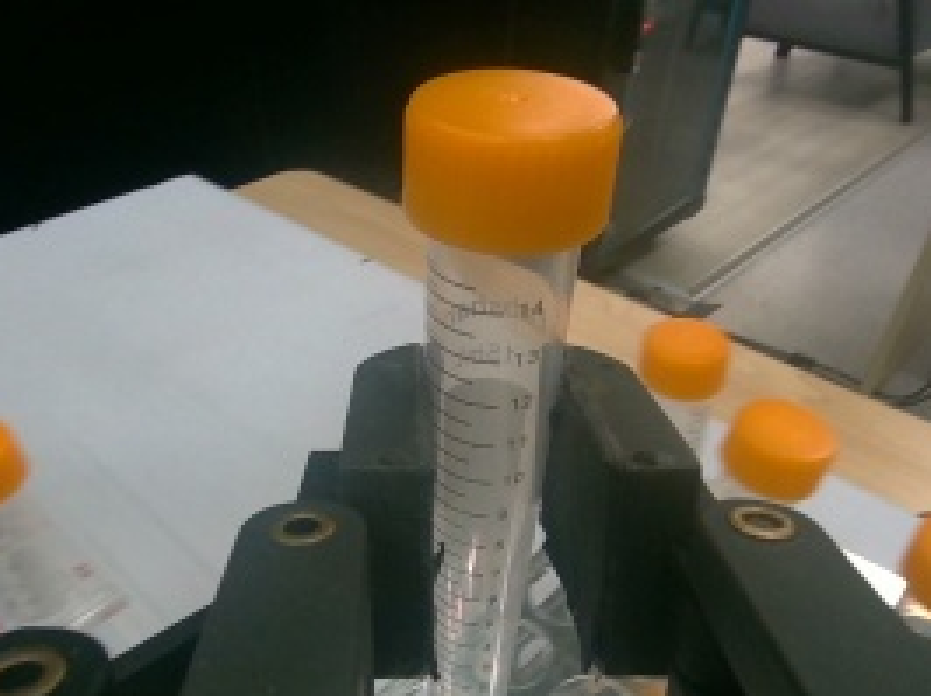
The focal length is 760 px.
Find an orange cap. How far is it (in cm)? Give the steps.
Location: (509, 131)
Opposite edges: (404, 162), (617, 162)
Size in pixels = 617 − 404 = 213 px
True size ≈ 2.0 cm
Distance from the camera = focal length × true size / size in pixels = 760 × 2.0 / 213 = 7.1 cm
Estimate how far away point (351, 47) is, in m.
1.41
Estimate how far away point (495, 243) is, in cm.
7.1
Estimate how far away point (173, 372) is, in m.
0.39
